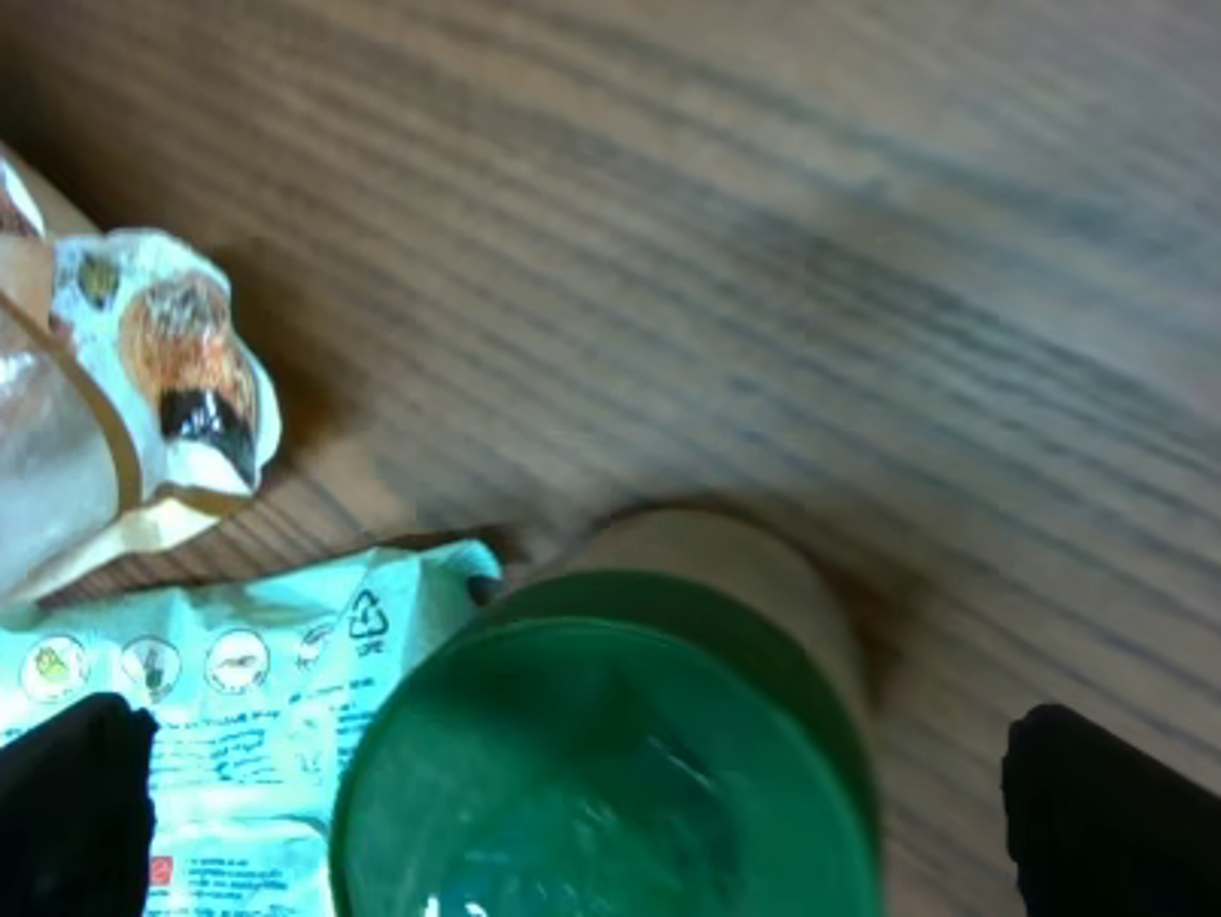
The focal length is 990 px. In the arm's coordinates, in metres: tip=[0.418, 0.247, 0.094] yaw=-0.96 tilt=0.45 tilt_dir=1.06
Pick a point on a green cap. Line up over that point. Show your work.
Green cap: at (608, 778)
Going straight down, the gripper lands at: (624, 706)
Gap right in the picture: about -0.002 m
Gap up in the picture: about -0.007 m
Picture right, in the arm's axes = (cos(yaw), sin(yaw)) = (cos(-0.96), sin(-0.96)) = (0.574, -0.819)
Picture up, in the arm's axes = (-sin(yaw), cos(yaw)) = (0.819, 0.574)
Move = gap right * picture right + gap up * picture up = -0.002 * (0.574, -0.819) + (-0.007) * (0.819, 0.574) = (-0.007, -0.002) m
Goal = tip + move = (0.418, 0.247) + (-0.007, -0.002) = (0.411, 0.245) m
Length of the move = sqrt((-0.007)^2 + (-0.002)^2) = 0.007 m
Already lined up (within 0.02 m)? 0.007 < 0.02, so yes
